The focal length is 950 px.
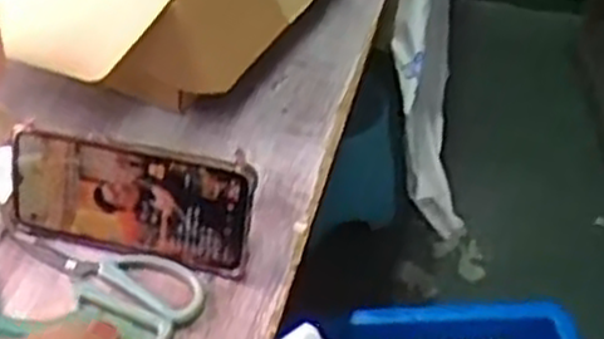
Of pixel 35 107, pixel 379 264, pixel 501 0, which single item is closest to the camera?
pixel 35 107

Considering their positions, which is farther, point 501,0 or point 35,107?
point 501,0

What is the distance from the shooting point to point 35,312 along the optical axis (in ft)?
2.070

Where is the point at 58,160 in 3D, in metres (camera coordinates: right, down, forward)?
(-0.163, -0.006, 0.631)

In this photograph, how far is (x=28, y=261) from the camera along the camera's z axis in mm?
642

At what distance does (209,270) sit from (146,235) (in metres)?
0.049

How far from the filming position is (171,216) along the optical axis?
2.072ft

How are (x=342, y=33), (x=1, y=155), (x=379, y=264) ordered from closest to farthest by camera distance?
(x=1, y=155), (x=342, y=33), (x=379, y=264)

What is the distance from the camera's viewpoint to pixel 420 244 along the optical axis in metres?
1.698

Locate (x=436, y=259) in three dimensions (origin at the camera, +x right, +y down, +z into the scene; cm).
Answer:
(24.0, 16.1, 170.4)

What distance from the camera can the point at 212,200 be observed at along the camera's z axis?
621 millimetres

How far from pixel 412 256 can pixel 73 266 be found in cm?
111.6

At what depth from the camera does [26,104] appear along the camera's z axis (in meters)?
0.729

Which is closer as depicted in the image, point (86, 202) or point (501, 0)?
point (86, 202)

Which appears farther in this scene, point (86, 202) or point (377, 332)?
point (377, 332)

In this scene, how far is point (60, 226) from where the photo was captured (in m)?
0.654

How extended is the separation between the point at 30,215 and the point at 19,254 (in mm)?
28

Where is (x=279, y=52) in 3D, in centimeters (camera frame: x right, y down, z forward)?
(-1.9, -10.0, 80.0)

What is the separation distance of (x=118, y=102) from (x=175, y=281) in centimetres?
18.4

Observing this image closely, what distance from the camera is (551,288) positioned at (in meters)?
1.691

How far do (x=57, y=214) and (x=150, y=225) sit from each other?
0.068 m

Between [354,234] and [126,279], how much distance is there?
3.462 feet

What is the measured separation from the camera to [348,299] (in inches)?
66.52
